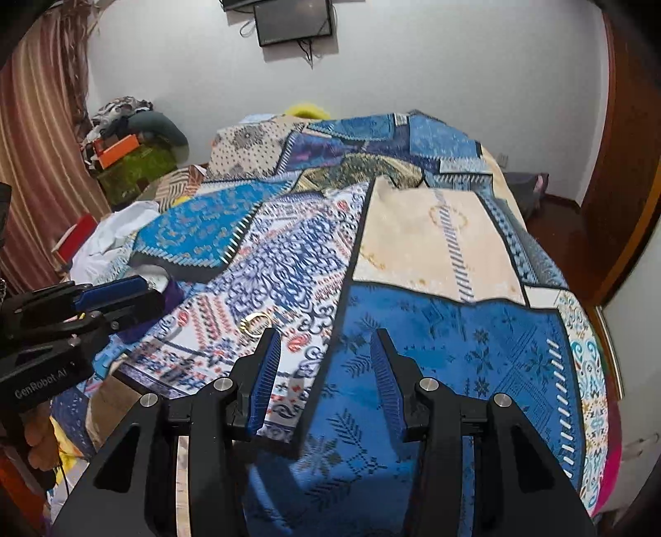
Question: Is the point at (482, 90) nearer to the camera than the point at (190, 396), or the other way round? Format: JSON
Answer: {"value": "point at (190, 396)"}

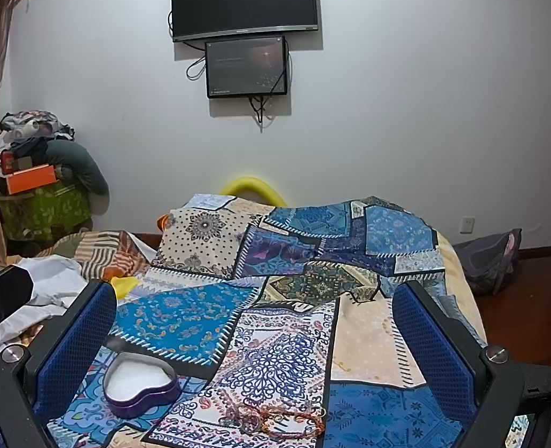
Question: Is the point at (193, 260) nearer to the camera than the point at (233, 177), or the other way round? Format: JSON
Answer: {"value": "point at (193, 260)"}

